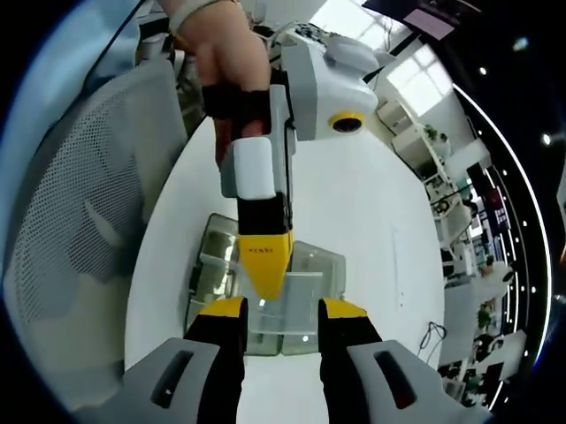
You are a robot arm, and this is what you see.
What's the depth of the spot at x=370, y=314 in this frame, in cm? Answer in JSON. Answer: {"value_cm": 34}
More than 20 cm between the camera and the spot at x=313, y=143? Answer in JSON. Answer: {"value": true}
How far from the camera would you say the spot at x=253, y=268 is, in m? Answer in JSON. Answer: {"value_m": 0.11}
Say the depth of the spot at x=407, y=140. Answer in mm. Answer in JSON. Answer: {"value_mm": 2820}
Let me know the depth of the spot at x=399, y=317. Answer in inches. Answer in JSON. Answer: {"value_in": 15}
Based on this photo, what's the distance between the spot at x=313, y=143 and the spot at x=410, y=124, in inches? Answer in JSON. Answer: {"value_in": 177}
